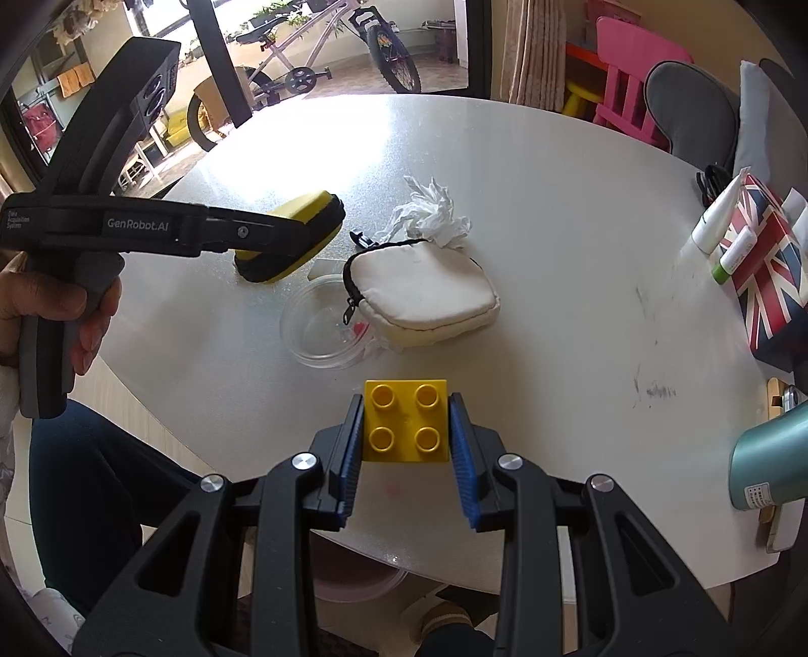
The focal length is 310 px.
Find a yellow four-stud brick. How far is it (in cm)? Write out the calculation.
Location: (407, 430)
Edges: (406, 379), (406, 463)
Size in the image = 463 − 379 = 84 px
True size ≈ 3.1 cm
Depth = focal length × true size ÷ size in the image = 310 × 3.1 ÷ 84 = 11.4 cm
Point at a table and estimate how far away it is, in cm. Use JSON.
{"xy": [556, 228], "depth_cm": 22.5}
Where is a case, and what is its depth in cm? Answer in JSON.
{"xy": [308, 205], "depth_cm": 16.2}
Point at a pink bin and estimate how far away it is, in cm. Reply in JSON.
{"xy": [354, 581], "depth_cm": 35.5}
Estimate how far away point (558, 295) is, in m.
0.194
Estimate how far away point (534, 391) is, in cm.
16.6
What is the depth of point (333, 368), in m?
0.188
